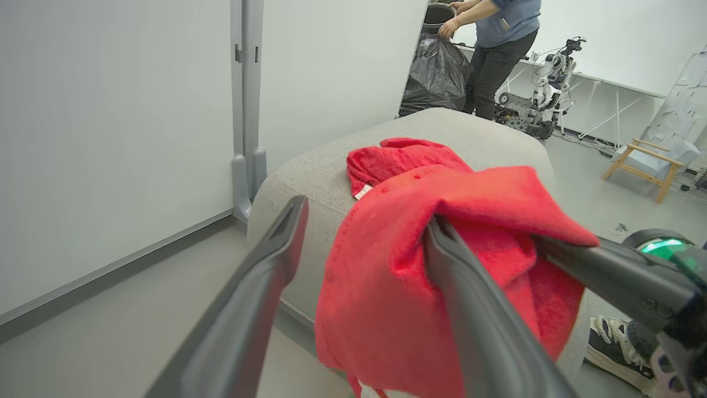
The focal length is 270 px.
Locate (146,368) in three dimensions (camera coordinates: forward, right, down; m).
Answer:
(0.449, -0.368, 0.317)

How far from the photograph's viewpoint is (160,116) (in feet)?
1.644

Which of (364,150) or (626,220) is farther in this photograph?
(626,220)

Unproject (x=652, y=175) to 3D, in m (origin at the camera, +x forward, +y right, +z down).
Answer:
(1.705, 1.988, -0.088)

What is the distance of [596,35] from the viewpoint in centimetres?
246.9

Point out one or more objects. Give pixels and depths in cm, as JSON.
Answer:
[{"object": "shoe", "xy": [613, 342], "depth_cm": 65.7}, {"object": "wooden chair", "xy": [646, 165], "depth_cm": 172.4}, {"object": "person", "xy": [496, 33], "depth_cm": 144.3}, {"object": "garment", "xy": [398, 287], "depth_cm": 9.3}]

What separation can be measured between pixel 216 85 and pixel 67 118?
0.861 ft

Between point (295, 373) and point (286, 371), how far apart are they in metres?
0.017

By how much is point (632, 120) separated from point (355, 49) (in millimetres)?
3305

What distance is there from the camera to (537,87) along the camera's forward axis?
2505mm

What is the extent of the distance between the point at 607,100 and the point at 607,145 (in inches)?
18.67

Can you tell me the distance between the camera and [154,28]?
0.436m

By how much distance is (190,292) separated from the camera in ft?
1.944

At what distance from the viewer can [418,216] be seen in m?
0.092

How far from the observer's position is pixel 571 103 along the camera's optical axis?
2.838 m

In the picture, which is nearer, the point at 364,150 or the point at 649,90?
the point at 364,150

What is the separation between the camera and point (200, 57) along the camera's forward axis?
522 millimetres

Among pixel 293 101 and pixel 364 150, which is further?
pixel 293 101
